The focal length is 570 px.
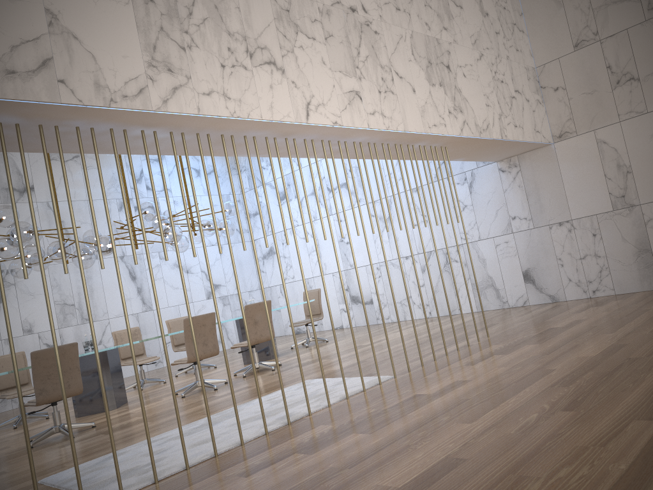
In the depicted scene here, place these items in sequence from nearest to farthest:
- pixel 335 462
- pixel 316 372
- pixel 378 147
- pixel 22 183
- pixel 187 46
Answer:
pixel 335 462
pixel 187 46
pixel 378 147
pixel 316 372
pixel 22 183

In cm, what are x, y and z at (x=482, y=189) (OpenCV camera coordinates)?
(273, -97, 992)

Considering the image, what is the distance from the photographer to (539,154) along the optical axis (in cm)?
917

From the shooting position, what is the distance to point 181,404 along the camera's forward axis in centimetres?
681

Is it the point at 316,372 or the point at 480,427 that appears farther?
the point at 316,372

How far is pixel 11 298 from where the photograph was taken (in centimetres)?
1040

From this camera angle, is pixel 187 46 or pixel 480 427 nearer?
pixel 480 427

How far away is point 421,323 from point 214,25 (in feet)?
23.1

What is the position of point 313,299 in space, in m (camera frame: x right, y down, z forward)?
(-0.22, 0.94, 9.80)

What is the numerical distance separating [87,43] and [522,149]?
275 inches

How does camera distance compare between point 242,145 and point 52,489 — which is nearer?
point 52,489

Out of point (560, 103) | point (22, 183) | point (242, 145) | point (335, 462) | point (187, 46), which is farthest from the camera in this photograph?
point (22, 183)

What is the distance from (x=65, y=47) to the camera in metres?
3.61

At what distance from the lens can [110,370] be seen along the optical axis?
7.58m

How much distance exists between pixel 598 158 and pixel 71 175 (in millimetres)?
9833

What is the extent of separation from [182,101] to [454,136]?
382 centimetres

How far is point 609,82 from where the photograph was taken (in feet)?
27.4

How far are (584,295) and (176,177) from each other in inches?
359

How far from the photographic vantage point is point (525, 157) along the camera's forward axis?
9.34 m

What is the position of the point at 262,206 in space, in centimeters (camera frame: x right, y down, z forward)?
(-161, -97, 1409)

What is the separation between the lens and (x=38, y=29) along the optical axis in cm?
351

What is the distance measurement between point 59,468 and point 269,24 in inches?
165

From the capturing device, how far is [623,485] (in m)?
2.36
